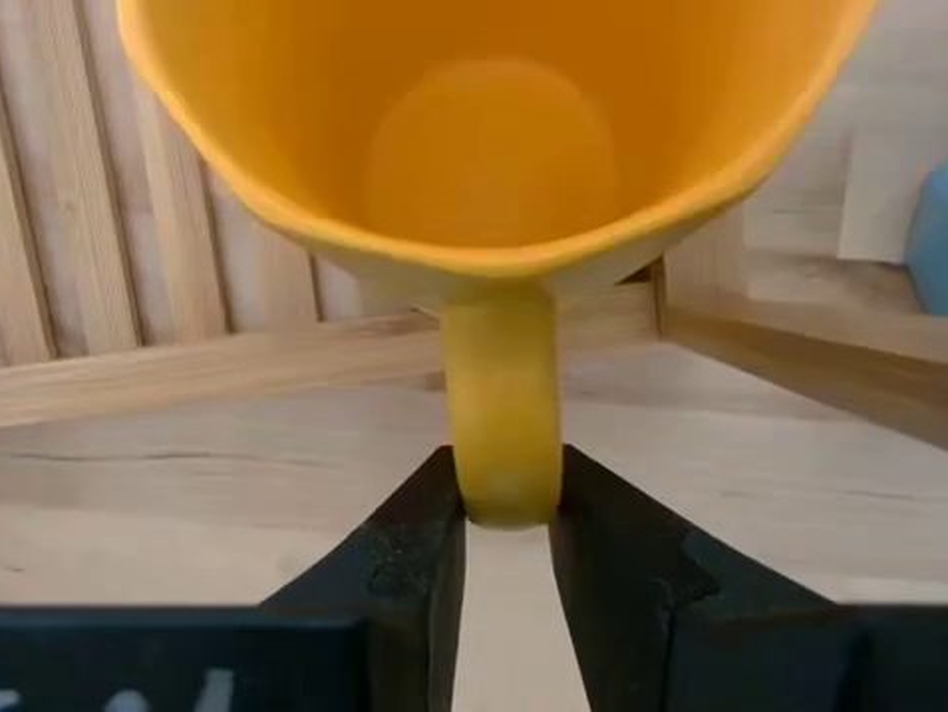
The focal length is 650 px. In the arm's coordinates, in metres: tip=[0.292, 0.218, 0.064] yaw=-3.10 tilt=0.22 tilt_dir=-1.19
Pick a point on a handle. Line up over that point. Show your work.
Handle: pixel (501, 325)
Where the gripper would land: (514, 467)
Error right in the picture: about -0.002 m
Error up in the picture: about 0.026 m
Picture right, in the arm's axes = (cos(yaw), sin(yaw)) = (cos(-3.10), sin(-3.10)) = (-0.999, -0.042)
Picture up, in the arm's axes = (-sin(yaw), cos(yaw)) = (0.042, -0.999)
Move = error right * picture right + error up * picture up = -0.002 * (-0.999, -0.042) + 0.026 * (0.042, -0.999) = (0.003, -0.026) m
Target = tip + move = (0.292, 0.218) + (0.003, -0.026) = (0.295, 0.192) m
Length of the move = sqrt(0.003^2 + (-0.026)^2) = 0.026 m
Lined up before the move (within 0.02 m)? 0.026 >= 0.02, so no
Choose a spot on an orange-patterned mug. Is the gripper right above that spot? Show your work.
Orange-patterned mug: pixel (487, 144)
Where the gripper would land: (514, 467)
Error right in the picture: about -0.005 m
Error up in the picture: about 0.060 m
Picture right, in the arm's axes = (cos(yaw), sin(yaw)) = (cos(-3.10), sin(-3.10)) = (-0.999, -0.042)
Picture up, in the arm's axes = (-sin(yaw), cos(yaw)) = (0.042, -0.999)
Move = error right * picture right + error up * picture up = -0.005 * (-0.999, -0.042) + 0.060 * (0.042, -0.999) = (0.008, -0.060) m
Target = tip + move = (0.292, 0.218) + (0.008, -0.060) = (0.300, 0.158) m
Length of the move = sqrt(0.008^2 + (-0.060)^2) = 0.061 m
Lined up (within 0.02 m)? 0.061 >= 0.02, so no
